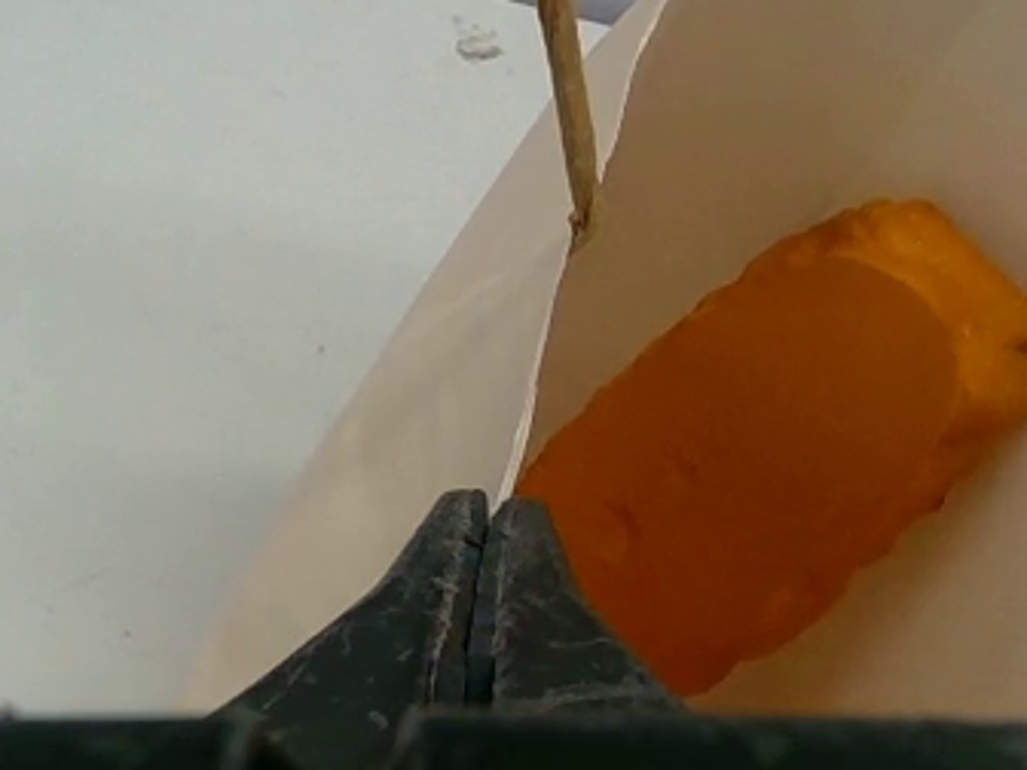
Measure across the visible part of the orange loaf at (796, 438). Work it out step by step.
Real size ≈ 8.2 cm
Edges: (685, 320), (894, 543)
Size in pixels = √((894 − 685)² + (543 − 320)²) = 306 px
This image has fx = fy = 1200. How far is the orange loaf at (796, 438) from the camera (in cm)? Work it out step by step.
Distance = focal length × real size / size in pixels = 1200 × 8.2 / 306 = 32.2 cm
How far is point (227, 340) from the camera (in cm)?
52.2
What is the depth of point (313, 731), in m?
0.077
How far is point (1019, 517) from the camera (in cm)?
27.7
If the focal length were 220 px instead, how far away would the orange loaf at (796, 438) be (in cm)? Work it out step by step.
Distance = focal length × real size / size in pixels = 220 × 8.2 / 306 = 5.9 cm
